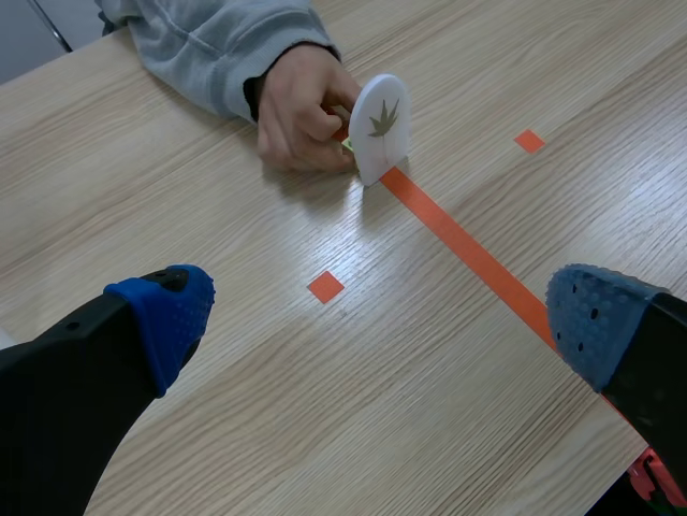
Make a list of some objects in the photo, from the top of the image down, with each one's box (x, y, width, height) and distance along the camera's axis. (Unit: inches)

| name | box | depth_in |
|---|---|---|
| red object | [514, 129, 31, 25] | 14.2 |
| red object | [380, 168, 176, 182] | 12.7 |
| red object | [308, 271, 37, 33] | 12.3 |

